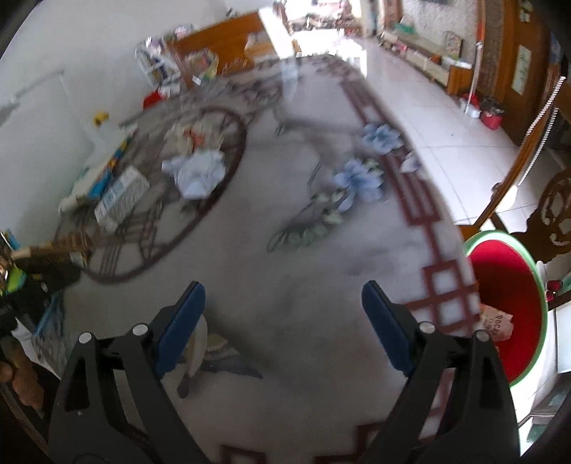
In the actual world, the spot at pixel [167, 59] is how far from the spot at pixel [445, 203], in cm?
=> approx. 125.7 cm
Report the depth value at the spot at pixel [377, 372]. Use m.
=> approx. 0.130 m
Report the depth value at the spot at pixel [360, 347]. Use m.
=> approx. 0.146 m
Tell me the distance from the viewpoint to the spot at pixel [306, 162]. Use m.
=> approx. 0.264 m
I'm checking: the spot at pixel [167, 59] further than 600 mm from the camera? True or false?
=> true
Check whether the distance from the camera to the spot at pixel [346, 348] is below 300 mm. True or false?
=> true
